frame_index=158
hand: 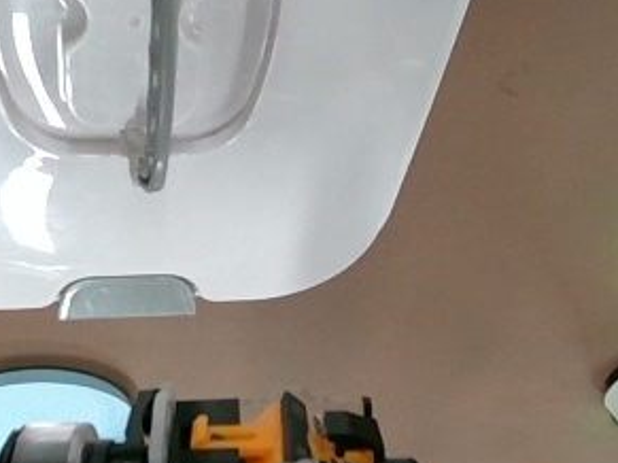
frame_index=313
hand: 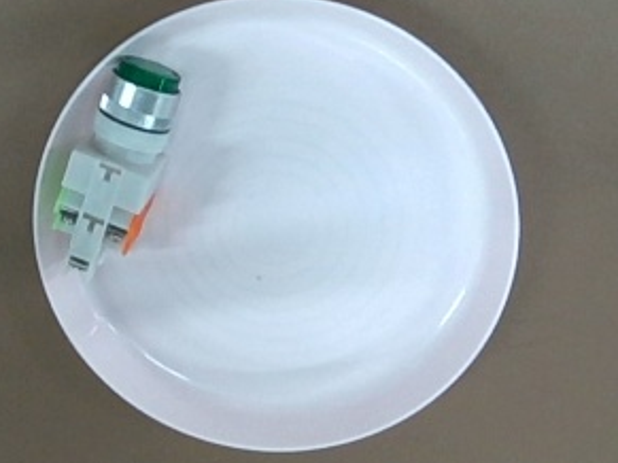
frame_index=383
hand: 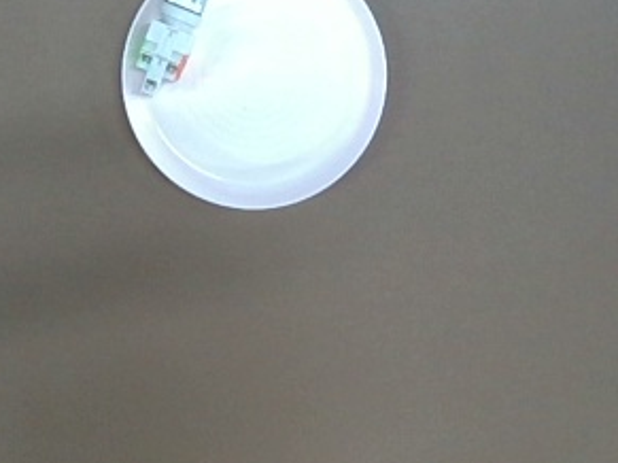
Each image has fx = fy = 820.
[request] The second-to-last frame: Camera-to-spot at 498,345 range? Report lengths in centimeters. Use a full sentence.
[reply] Measured from the camera, the spot at 498,345 is 34.8 cm away.
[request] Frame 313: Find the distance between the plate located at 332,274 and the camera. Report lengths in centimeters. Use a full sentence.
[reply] The plate located at 332,274 is at a depth of 33.5 cm.
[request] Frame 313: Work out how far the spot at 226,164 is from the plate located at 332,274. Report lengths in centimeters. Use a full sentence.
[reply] Taking depth into account, the spot at 226,164 and the plate located at 332,274 are 6.2 cm apart.
